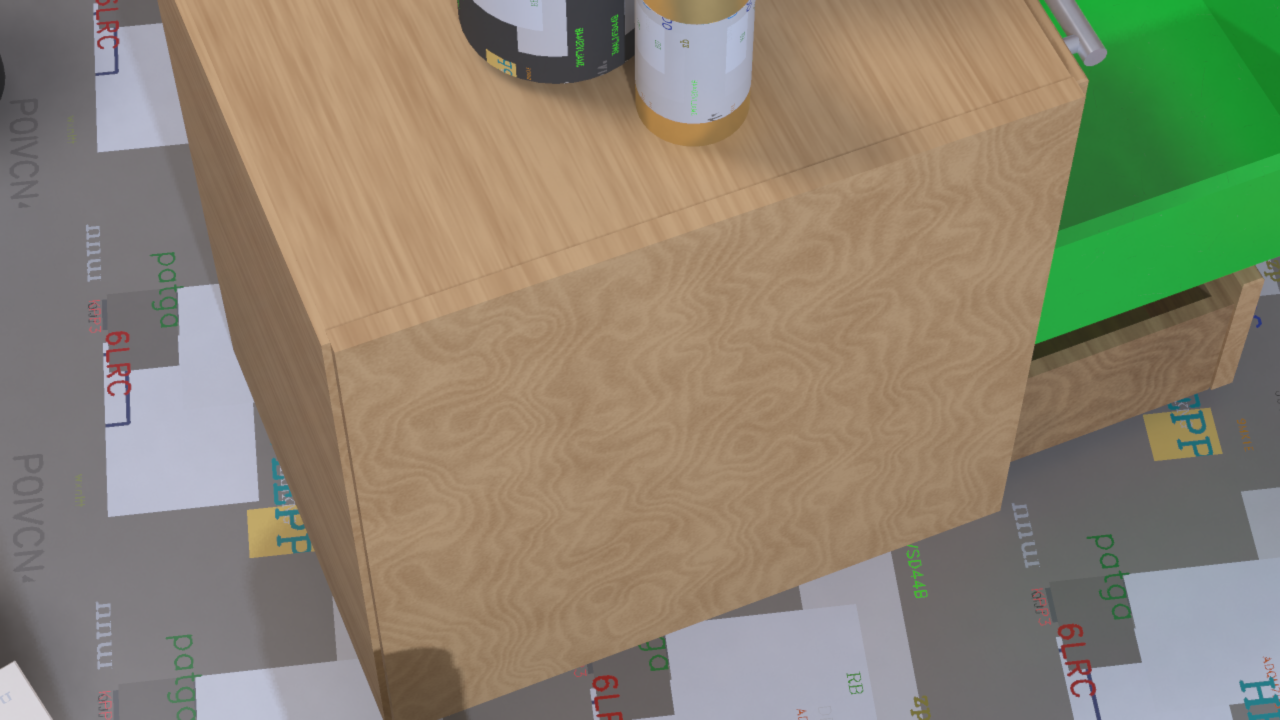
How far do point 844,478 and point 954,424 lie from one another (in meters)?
0.056

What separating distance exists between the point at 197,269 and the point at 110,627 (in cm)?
21.0

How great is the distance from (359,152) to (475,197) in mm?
51

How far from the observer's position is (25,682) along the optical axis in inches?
46.28

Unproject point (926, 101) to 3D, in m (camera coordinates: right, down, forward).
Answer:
(0.114, -0.103, 1.164)

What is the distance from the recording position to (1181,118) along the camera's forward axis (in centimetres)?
142.4

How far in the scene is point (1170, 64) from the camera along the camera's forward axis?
56.76 inches

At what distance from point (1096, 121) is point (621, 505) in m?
0.322

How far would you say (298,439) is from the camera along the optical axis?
1317 mm

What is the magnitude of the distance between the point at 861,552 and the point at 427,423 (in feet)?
1.066

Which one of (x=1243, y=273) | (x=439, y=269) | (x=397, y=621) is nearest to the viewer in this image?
(x=439, y=269)

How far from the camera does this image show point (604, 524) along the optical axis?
129.3 centimetres

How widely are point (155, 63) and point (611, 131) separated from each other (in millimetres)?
512

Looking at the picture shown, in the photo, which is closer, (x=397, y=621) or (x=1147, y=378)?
(x=397, y=621)

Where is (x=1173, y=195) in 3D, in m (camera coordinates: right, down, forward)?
(0.238, -0.073, 1.308)

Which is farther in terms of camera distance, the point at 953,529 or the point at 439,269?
the point at 953,529

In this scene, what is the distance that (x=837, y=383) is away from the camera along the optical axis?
1274mm

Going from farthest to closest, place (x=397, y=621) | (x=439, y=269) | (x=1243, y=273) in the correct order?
(x=1243, y=273), (x=397, y=621), (x=439, y=269)

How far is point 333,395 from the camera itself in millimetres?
1133

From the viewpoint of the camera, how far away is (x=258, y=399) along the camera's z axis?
1.449 metres

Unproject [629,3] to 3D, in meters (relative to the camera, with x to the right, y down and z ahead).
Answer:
(-0.004, -0.138, 1.139)

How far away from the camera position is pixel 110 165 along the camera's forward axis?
61.35 inches
